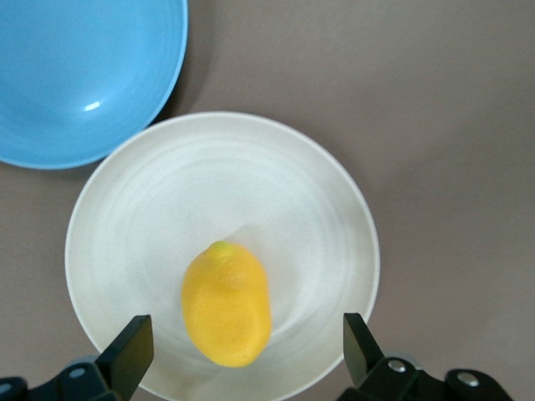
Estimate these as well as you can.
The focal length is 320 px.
Identify the lemon and give its position relative to the camera as x, y, z in centimetres, using the axes x right, y up, z backward. -> [-2.6, -5.5, -19.3]
